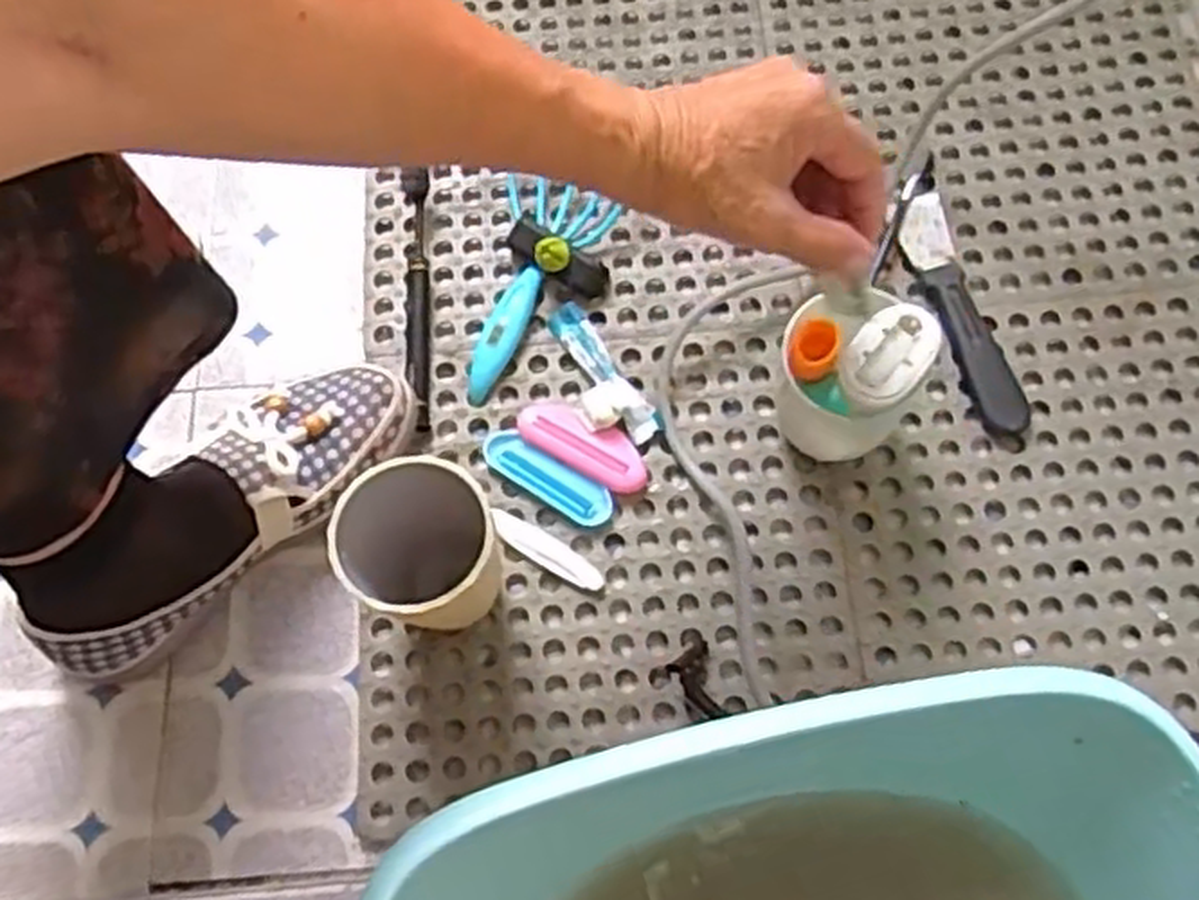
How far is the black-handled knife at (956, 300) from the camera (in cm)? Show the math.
Opposite edges: (907, 181), (1008, 440)
True size across the view ≈ 17.6 cm
Apparent size = √((1008 - 907)² + (440 - 181)²) = 278 px
Focal length ≈ 1030 px
Depth = focal length × true size / apparent size = 1030 × 17.6 / 278 = 65.2 cm
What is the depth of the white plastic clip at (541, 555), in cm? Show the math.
Opposite edges: (492, 517), (604, 586)
True size across the view ≈ 7.8 cm
Apparent size = √((604 - 492)² + (586 - 517)²) = 132 px
Depth = focal length × true size / apparent size = 1030 × 7.8 / 132 = 60.9 cm
